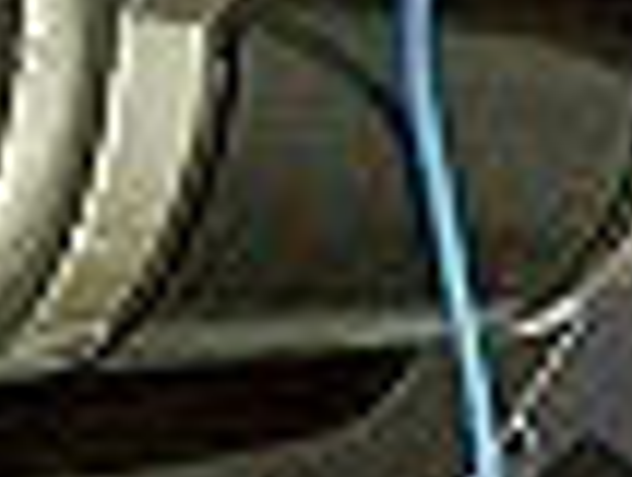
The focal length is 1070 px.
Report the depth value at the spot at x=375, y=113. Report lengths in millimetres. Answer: Somewhere near 189 mm.
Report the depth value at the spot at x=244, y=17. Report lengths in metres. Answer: 0.161 m, roughly.
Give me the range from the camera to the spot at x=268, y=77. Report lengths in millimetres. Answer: About 169 mm from the camera.
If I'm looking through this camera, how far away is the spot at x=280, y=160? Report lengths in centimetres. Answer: I'd say 17.7 cm.
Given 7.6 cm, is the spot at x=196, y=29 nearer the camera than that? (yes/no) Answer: No.
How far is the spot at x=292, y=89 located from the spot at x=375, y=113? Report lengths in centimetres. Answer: roughly 2.1 cm
